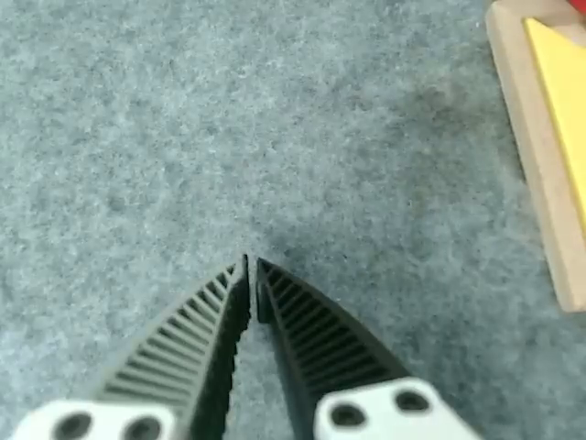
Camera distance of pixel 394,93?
15.8cm
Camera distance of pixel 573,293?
13.5cm
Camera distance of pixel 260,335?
13.9cm
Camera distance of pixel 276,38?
16.2cm
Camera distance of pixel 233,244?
14.7cm
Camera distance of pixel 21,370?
14.0cm
